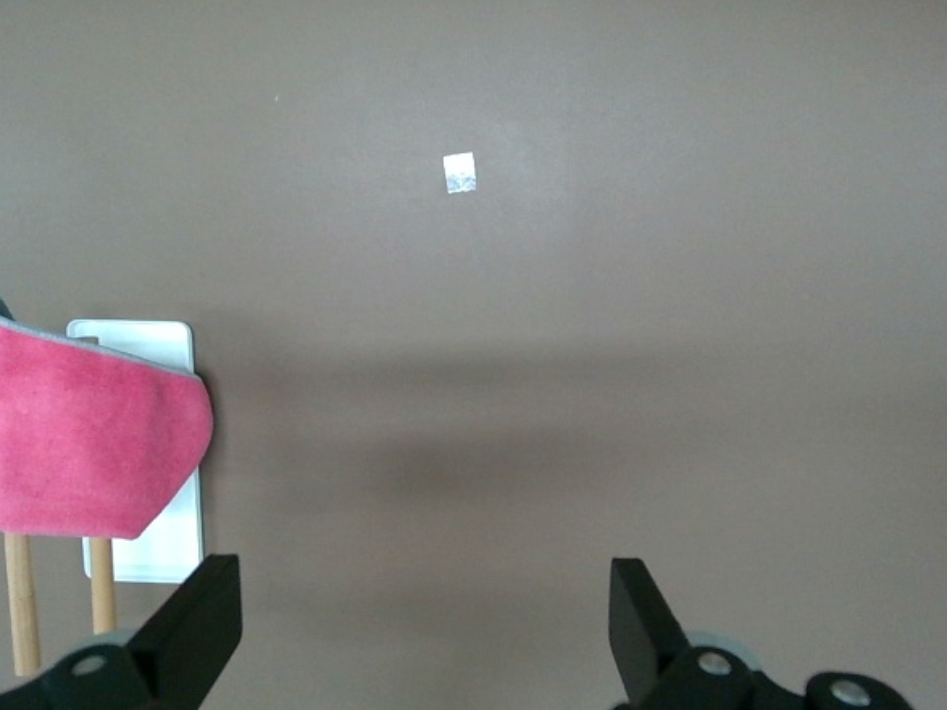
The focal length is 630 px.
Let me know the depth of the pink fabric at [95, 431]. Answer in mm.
437
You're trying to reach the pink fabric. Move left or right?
left
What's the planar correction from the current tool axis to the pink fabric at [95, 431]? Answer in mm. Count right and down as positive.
-252, 31
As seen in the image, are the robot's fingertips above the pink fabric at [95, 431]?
no
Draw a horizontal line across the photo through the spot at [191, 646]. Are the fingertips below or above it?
above
